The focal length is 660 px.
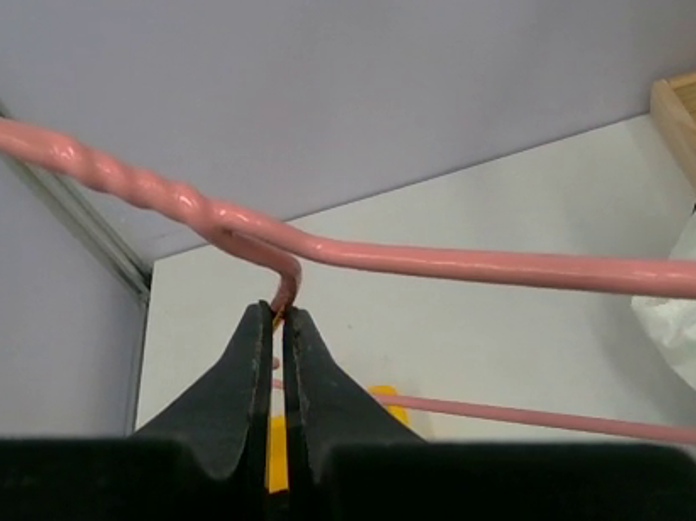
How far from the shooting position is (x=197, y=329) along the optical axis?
0.806m

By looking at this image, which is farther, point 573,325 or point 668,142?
point 668,142

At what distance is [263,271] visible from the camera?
83.2cm

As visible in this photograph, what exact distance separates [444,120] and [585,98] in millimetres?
162

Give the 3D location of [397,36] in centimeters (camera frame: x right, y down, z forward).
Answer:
(5.0, -23.0, 67.1)

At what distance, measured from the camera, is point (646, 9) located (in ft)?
2.241

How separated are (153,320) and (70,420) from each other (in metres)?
0.177

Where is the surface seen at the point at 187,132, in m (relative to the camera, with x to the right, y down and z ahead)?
(-0.183, -0.145, 0.734)

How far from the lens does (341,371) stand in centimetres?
9.9

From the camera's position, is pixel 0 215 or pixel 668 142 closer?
pixel 0 215

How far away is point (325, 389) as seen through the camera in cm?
9.6

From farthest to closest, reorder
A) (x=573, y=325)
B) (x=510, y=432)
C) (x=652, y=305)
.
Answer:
(x=573, y=325) → (x=510, y=432) → (x=652, y=305)

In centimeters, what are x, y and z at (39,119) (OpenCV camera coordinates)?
(-33.9, -15.5, 69.4)

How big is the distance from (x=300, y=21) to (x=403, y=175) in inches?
10.11

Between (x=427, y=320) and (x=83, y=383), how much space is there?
394mm

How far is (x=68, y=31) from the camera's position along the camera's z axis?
61.7 centimetres

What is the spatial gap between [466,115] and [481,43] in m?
0.098

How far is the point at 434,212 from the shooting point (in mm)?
804

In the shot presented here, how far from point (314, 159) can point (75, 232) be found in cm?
31.1

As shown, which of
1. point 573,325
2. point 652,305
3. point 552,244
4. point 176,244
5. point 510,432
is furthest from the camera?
point 176,244

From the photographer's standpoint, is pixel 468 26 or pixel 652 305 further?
pixel 468 26

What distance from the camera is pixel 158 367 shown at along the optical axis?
0.782m

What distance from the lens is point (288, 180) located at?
81.2 cm
